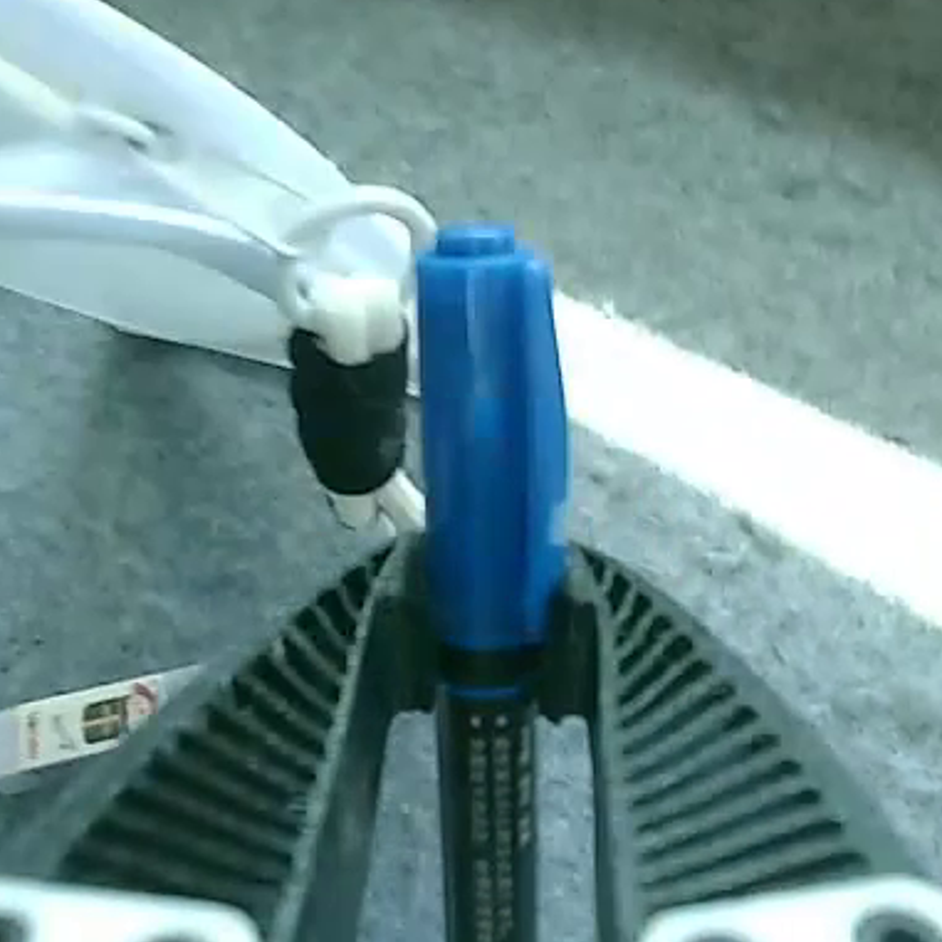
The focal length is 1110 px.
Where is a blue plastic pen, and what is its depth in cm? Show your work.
Location: (495, 421)
Edge pixels: (429, 590), (560, 586)
Apparent span = √((560 − 429)² + (590 − 586)²) = 131 px
Physical span ≈ 1.4 cm
Distance from the camera = focal length × physical span ÷ apparent span = 1110 × 1.4 ÷ 131 = 11.9 cm
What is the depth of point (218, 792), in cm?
8.7
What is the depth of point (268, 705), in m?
0.096
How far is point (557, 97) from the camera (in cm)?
39.5
